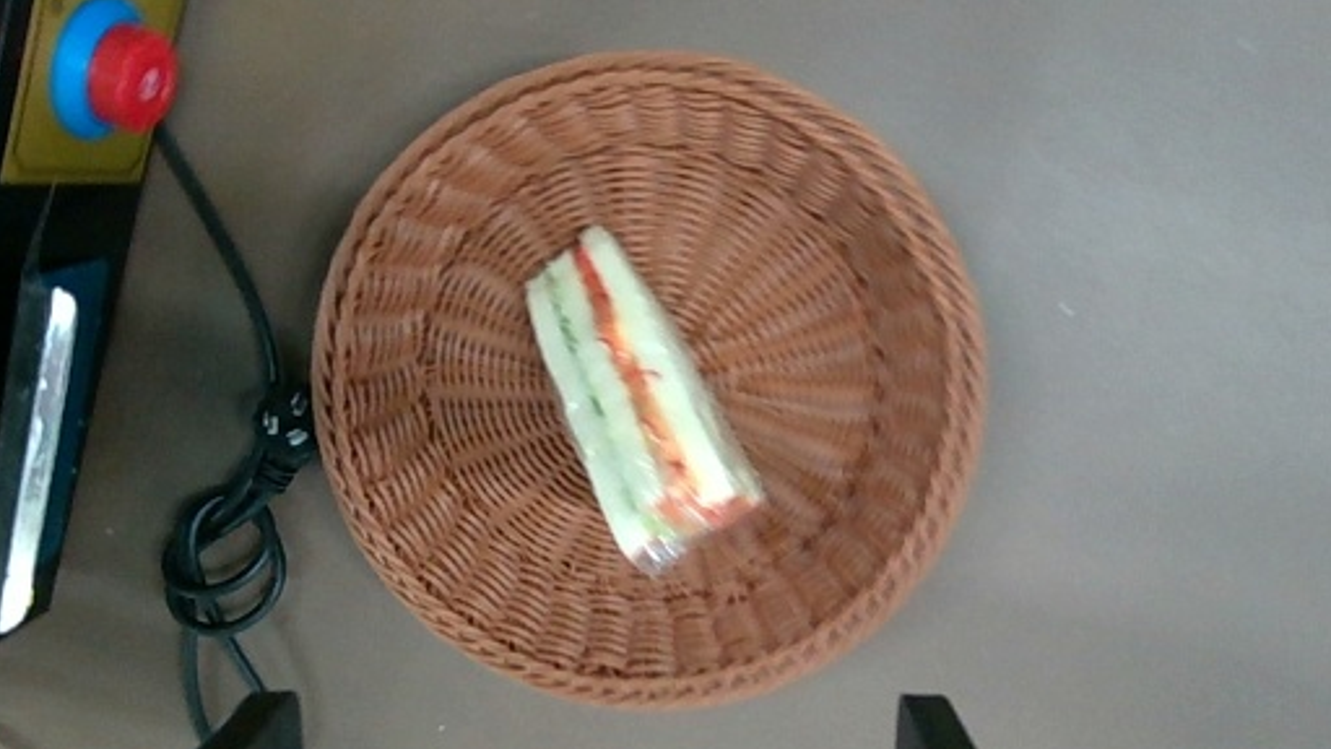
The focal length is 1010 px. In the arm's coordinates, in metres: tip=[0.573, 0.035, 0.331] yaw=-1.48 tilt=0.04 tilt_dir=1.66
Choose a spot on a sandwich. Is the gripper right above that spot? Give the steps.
Sandwich: at (638, 407)
Spot straight below the gripper: (669, 423)
Error right in the picture ≈ -0.014 m
Error up in the picture ≈ 0.005 m
Picture right, in the arm's axes = (cos(yaw), sin(yaw)) = (cos(-1.48), sin(-1.48)) = (0.091, -0.996)
Picture up, in the arm's axes = (-sin(yaw), cos(yaw)) = (0.996, 0.091)
Move = error right × picture right + error up × picture up = -0.014 × (0.091, -0.996) + 0.005 × (0.996, 0.091) = (0.004, 0.014) m
New position = tip + move = (0.573, 0.035) + (0.004, 0.014) = (0.577, 0.049) m
Length of the move = √(0.004² + 0.014²) = 0.015 m
Lined up (within 0.02 m)? 0.015 < 0.02, so yes
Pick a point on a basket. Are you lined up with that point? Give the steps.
Basket: at (885, 240)
Spot straight below the gripper: (669, 423)
Error right in the picture ≈ 0.092 m
Error up in the picture ≈ 0.068 m
Picture right, in the arm's axes = (cos(yaw), sin(yaw)) = (cos(-1.48), sin(-1.48)) = (0.091, -0.996)
Picture up, in the arm's axes = (-sin(yaw), cos(yaw)) = (0.996, 0.091)
Move = error right × picture right + error up × picture up = 0.092 × (0.091, -0.996) + 0.068 × (0.996, 0.091) = (0.076, -0.085) m
New position = tip + move = (0.573, 0.035) + (0.076, -0.085) = (0.649, -0.050) m
Length of the move = √(0.076² + (-0.085)²) = 0.114 m
Lined up (within 0.02 m)? 0.114 ≥ 0.02, so no
